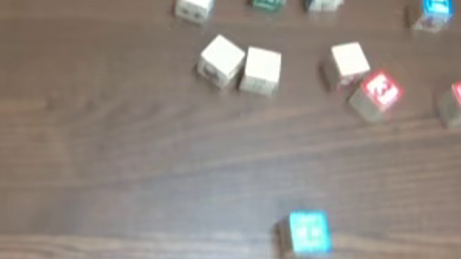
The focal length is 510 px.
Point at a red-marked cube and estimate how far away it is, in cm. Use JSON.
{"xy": [374, 98], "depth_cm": 45.9}
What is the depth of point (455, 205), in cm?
45.7
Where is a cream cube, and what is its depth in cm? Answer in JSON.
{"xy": [219, 62], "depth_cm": 45.5}
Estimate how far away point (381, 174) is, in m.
0.461
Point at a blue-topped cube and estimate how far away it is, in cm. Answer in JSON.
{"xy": [306, 234], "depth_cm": 40.0}
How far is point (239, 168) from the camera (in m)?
0.449
